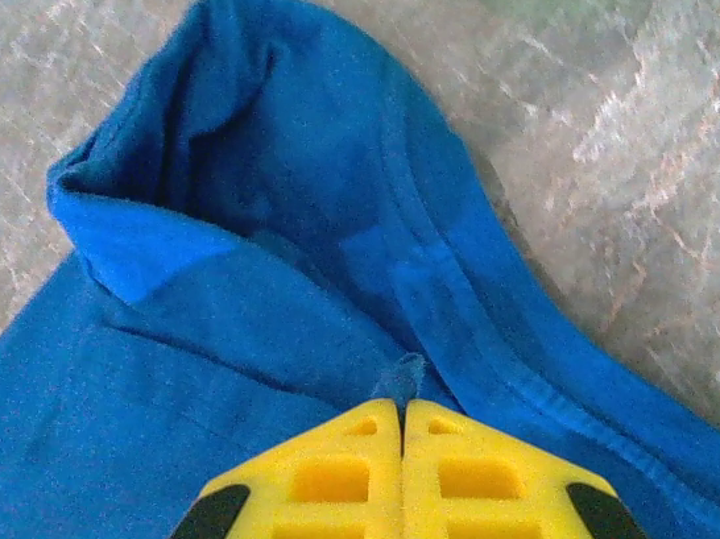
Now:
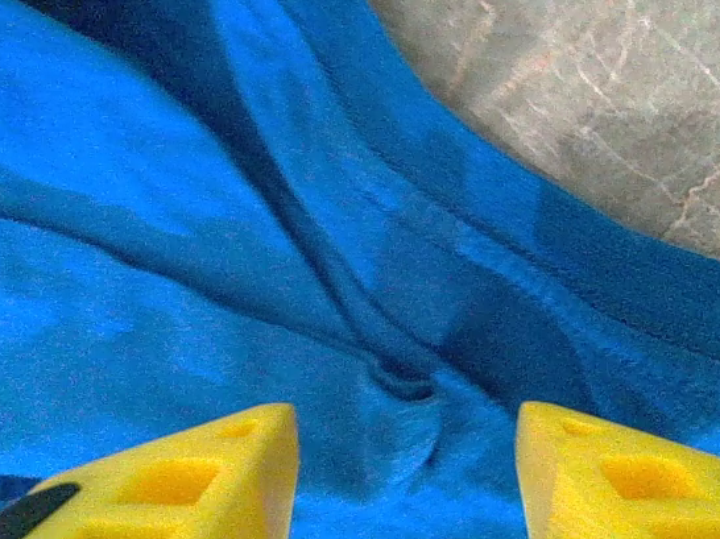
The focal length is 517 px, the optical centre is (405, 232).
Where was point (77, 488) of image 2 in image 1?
on the gripper
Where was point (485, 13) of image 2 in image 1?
[638, 273]
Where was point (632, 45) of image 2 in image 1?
out of view
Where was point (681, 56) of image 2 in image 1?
out of view
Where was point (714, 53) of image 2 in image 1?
out of view
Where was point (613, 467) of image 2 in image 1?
on the gripper
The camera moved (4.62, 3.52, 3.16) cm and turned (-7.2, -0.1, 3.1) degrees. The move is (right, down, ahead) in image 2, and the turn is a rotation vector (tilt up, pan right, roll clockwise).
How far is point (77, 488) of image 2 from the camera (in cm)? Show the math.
In image 1: it moves with the camera, so can't triangulate
Estimated depth: about 6.3 cm
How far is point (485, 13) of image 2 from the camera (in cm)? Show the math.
In image 1: (638, 273)
Lens distortion: small
Corrected for the turn = (638, 273) rotated by (7.2, 0.1, -3.1) degrees = (639, 195)
Parallax in y = 195 - 13 = 182 px
Pixels from centre = 195 - 232 = -37 px
Depth = (focal length * move down - pixels from centre * move ahead) / parallax = (517 * 3.52 - (-37) * 3.16) / 182 = (1819.84 - (-116.92)) / 182 = 1936.76 / 182 = 10.6 cm
